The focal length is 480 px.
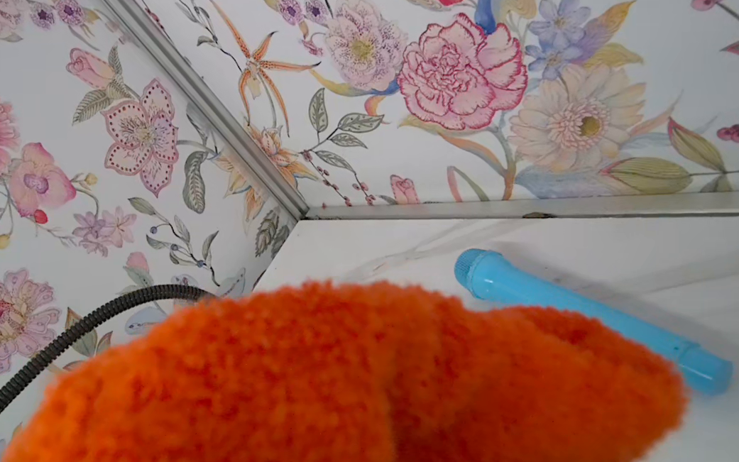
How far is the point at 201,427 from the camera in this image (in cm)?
5.7

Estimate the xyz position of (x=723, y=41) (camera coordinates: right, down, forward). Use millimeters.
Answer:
(262, -133, 428)

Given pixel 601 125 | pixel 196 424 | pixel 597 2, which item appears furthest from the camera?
pixel 601 125

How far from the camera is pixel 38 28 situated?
0.653 m

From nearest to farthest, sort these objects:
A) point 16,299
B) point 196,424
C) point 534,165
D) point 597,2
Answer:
point 196,424 < point 597,2 < point 534,165 < point 16,299

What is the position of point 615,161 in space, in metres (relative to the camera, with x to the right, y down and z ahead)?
(0.240, -0.064, 0.540)

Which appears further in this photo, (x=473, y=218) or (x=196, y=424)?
(x=473, y=218)

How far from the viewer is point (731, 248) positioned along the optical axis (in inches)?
17.50

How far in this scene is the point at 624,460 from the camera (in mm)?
94

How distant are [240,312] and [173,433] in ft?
0.062

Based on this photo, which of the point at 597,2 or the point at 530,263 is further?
the point at 530,263

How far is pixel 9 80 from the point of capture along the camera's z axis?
62.6 centimetres

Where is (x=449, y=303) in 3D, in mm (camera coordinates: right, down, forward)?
(13, 12, 88)

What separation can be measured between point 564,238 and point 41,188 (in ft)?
2.340

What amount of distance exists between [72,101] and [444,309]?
0.797m

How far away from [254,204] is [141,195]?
0.225m

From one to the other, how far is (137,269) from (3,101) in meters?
0.310

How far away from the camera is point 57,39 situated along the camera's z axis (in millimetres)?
671

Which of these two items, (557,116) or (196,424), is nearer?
(196,424)

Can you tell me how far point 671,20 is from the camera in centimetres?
43.2

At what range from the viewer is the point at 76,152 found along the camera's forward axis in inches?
27.21

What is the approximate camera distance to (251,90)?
0.762 metres

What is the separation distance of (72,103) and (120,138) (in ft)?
0.280
